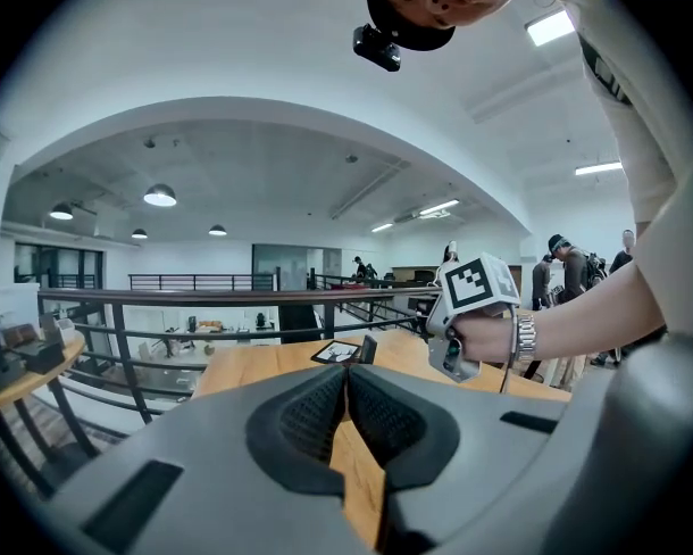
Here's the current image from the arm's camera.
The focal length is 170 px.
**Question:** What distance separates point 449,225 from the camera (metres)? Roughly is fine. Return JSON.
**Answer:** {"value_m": 5.4}

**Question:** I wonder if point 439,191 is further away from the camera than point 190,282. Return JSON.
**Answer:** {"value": false}

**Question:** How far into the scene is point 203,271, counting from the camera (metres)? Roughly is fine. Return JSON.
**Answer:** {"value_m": 5.6}

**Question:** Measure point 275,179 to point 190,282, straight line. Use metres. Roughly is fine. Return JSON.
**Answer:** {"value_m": 5.4}

